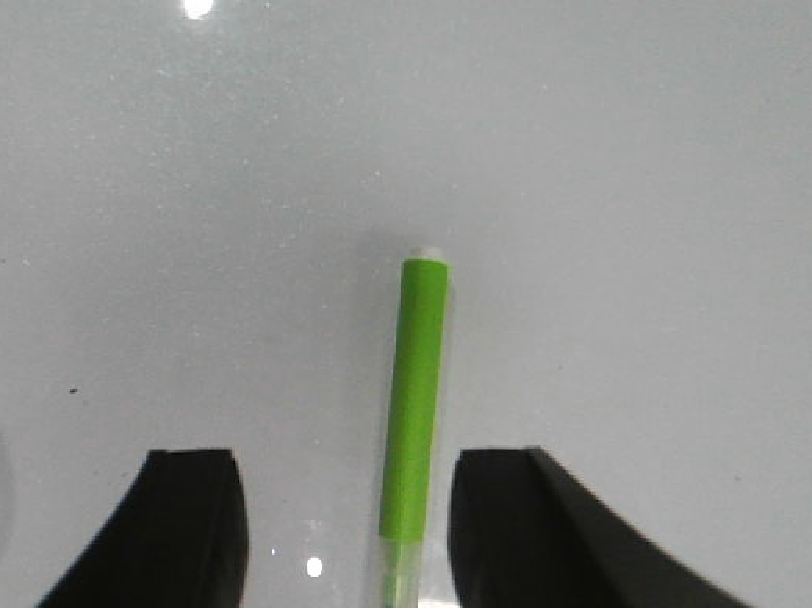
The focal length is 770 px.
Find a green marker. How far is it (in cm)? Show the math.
Pixel: (424, 269)
Edge pixels: (387, 449), (431, 453)
Size in the image = √((431 − 387)² + (453 − 449)²) = 44 px
Physical size ≈ 1.5 cm
Distance from the camera = focal length × physical size / size in the image = 770 × 1.5 / 44 = 26.2 cm
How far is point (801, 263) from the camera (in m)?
0.276
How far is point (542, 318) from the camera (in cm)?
27.8
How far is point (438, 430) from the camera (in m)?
0.275
